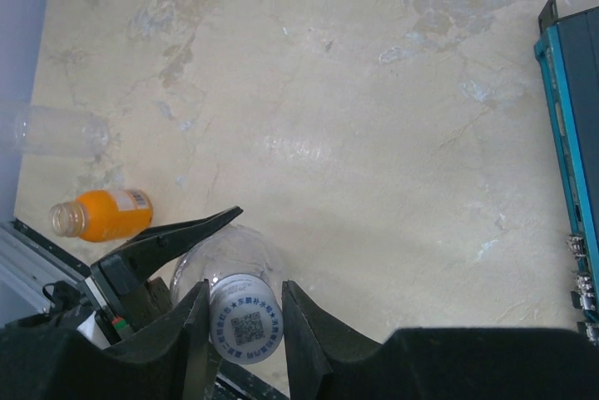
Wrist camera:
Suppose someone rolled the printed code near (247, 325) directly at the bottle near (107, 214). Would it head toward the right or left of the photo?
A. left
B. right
A.
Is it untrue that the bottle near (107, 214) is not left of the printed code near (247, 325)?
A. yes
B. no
A.
